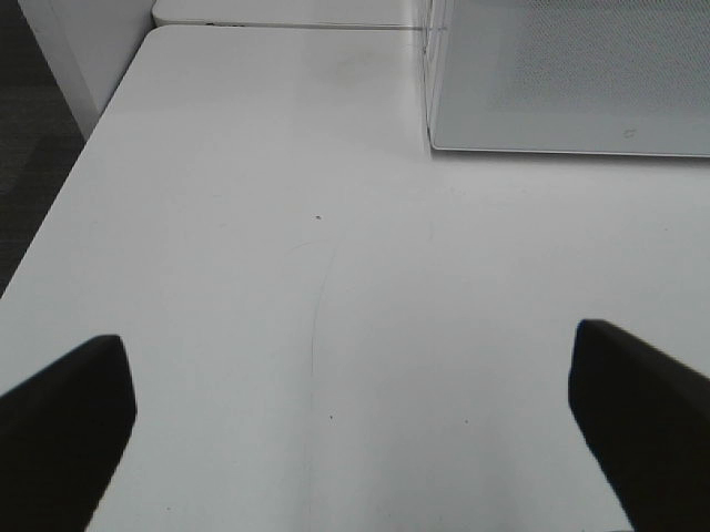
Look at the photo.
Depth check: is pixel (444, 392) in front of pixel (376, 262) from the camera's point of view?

yes

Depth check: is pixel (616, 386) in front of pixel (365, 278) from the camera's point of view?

yes

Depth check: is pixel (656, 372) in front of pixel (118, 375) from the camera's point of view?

yes

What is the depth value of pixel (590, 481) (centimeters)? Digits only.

34.0

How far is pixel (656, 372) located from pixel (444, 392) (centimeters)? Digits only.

29.6

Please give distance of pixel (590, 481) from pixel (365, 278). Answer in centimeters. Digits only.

20.7

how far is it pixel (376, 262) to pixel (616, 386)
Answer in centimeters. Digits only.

35.0

